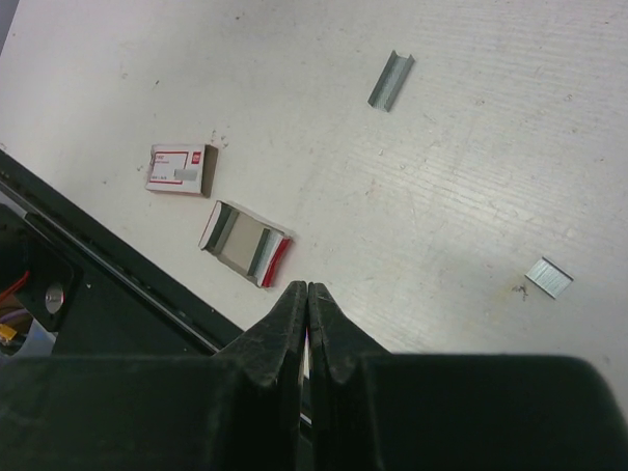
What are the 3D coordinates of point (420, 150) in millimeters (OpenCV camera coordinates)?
(63, -50, 241)

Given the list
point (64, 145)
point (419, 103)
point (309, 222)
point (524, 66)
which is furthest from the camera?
point (64, 145)

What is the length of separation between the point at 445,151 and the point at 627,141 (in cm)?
8.4

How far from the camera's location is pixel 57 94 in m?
0.456

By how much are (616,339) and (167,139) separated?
0.340 m

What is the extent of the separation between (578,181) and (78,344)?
41.2cm

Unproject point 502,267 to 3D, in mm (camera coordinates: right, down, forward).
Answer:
(98, 16, 211)

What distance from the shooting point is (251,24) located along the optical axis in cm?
32.2

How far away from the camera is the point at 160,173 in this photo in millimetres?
335

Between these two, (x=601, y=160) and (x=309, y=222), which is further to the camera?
(x=309, y=222)

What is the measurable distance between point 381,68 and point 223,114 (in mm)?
131

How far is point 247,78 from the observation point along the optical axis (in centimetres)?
31.7

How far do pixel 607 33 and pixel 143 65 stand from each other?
36.2 centimetres

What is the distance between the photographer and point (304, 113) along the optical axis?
0.286m

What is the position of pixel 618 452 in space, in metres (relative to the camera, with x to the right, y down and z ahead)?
(0.022, 0.016, 0.029)

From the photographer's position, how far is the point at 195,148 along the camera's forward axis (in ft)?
1.044

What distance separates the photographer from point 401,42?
25.6 centimetres

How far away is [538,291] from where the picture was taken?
0.201 metres

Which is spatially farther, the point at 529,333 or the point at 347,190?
the point at 347,190

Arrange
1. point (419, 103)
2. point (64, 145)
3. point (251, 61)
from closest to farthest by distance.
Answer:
point (419, 103)
point (251, 61)
point (64, 145)

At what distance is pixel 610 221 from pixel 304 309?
0.540ft

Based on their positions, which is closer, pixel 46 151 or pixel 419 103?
pixel 419 103

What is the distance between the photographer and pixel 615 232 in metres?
0.189
